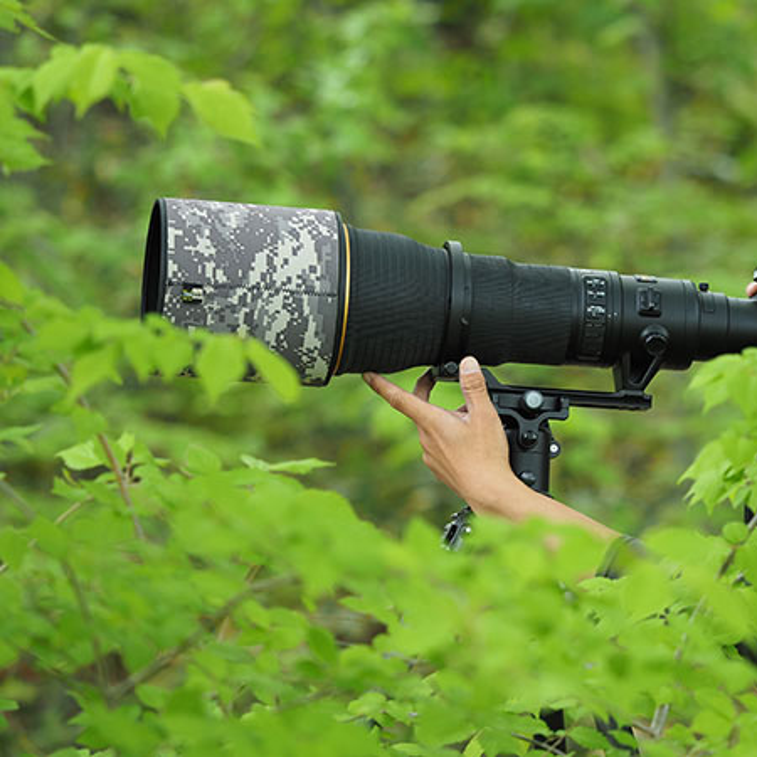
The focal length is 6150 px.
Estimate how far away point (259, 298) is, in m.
5.892
